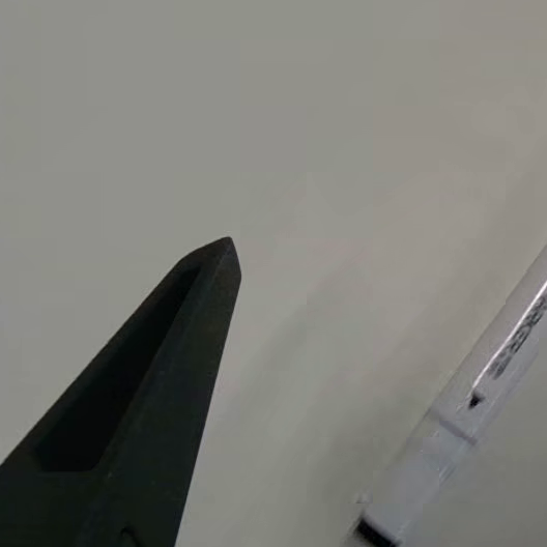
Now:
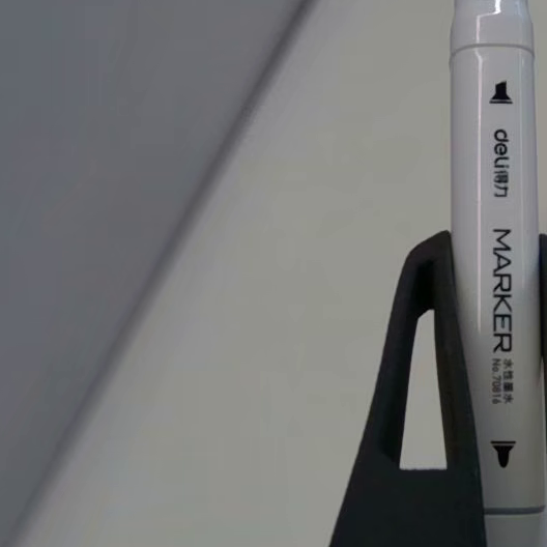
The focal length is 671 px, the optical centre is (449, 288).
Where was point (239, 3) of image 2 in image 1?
out of view
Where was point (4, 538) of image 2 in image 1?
out of view
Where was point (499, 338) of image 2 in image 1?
moved
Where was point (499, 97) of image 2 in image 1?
moved
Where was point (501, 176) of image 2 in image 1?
moved
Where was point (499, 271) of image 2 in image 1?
moved
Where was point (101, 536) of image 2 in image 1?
out of view
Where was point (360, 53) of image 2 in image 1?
out of view
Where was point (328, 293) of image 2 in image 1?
out of view
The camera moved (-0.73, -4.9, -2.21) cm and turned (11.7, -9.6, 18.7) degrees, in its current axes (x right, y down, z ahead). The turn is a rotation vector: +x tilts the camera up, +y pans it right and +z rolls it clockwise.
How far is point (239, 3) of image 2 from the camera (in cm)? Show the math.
Same point in image 1: out of view, so can't triangulate
Estimated depth ≈ 28.6 cm
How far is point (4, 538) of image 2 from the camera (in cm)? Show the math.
Same point in image 1: out of view, so can't triangulate
Estimated depth ≈ 25.5 cm
